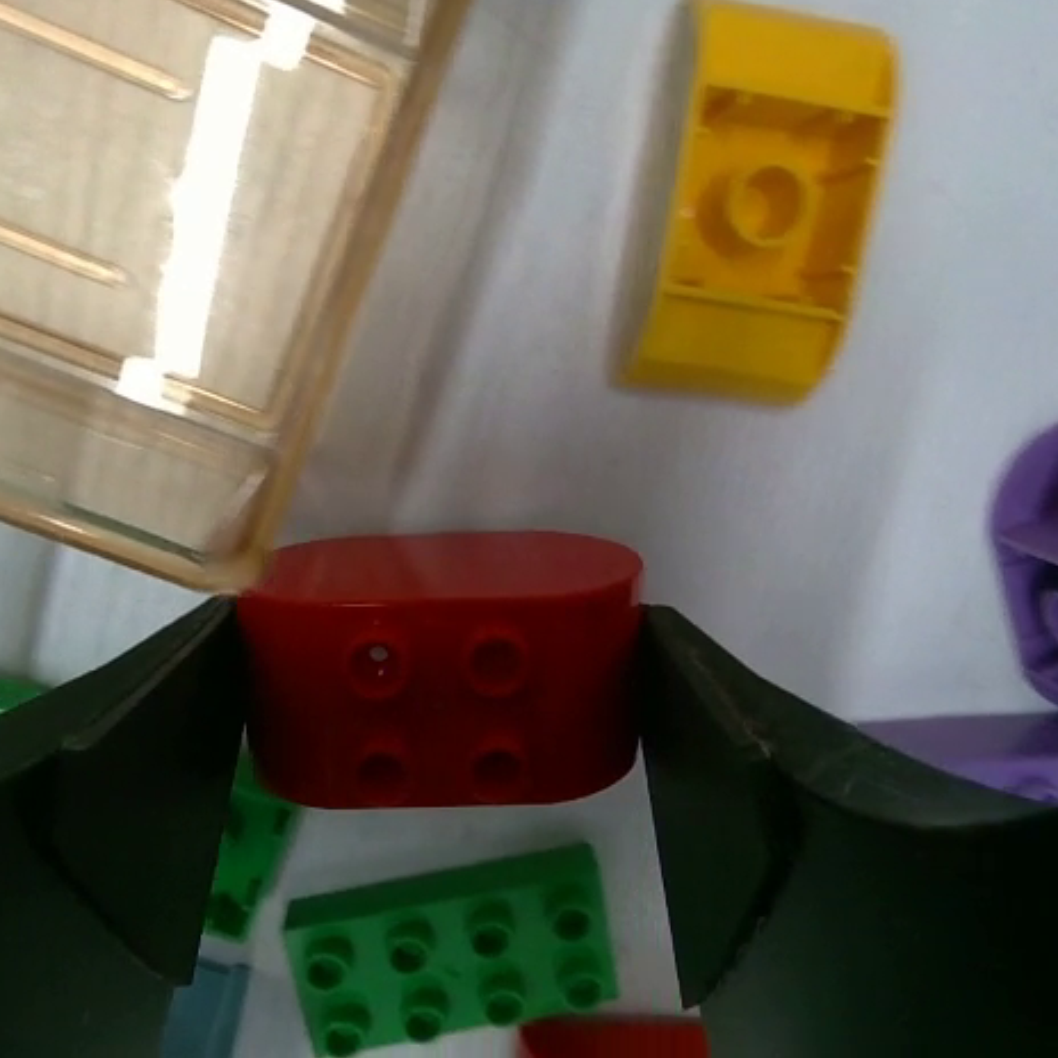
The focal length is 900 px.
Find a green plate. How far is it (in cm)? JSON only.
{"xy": [450, 945], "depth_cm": 17.5}
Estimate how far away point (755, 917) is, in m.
0.083
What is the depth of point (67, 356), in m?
0.153
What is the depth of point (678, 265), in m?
0.140
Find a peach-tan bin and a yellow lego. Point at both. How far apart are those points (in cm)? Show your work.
Peach-tan bin: pixel (60, 265), depth ≈ 14.9 cm
Yellow lego: pixel (758, 199), depth ≈ 13.9 cm
Offset across the image ≈ 11.4 cm
Depth offset = 14.9 − 13.9 = 1.0 cm
Total distance = √(offset across the image² + depth offset²) = √(11.4² + 1.0²) = 11.4 cm
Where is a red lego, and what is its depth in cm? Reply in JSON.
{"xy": [441, 669], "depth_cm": 12.0}
